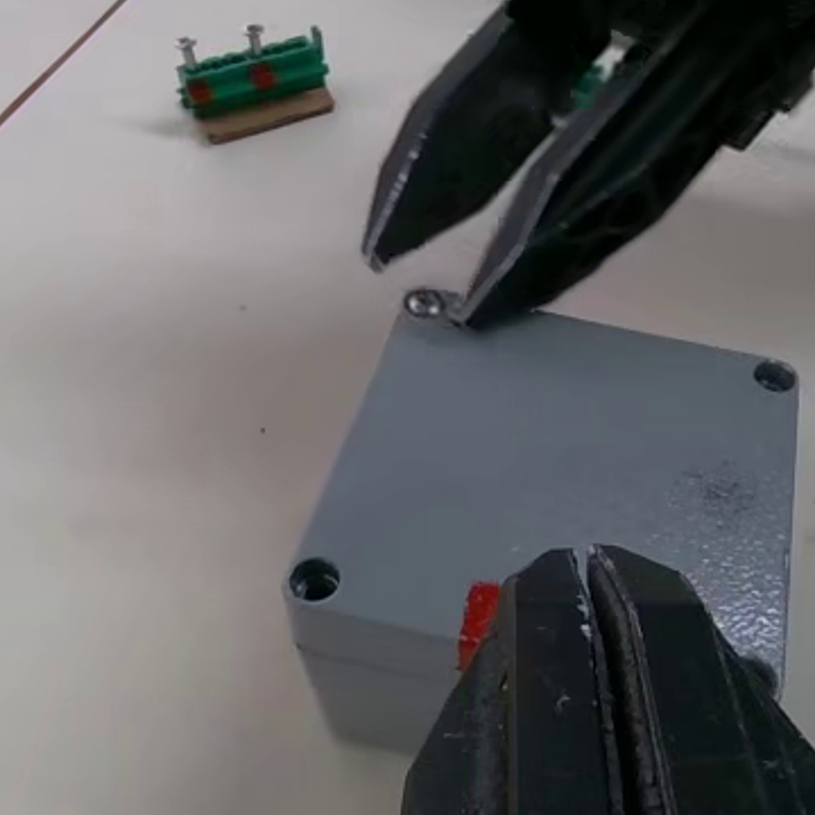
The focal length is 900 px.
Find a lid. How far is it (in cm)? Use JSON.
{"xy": [555, 451], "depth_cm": 14.6}
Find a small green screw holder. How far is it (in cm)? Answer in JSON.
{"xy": [252, 84], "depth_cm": 27.6}
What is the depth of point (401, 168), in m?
0.17
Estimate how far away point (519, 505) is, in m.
0.14
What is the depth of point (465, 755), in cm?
6.7
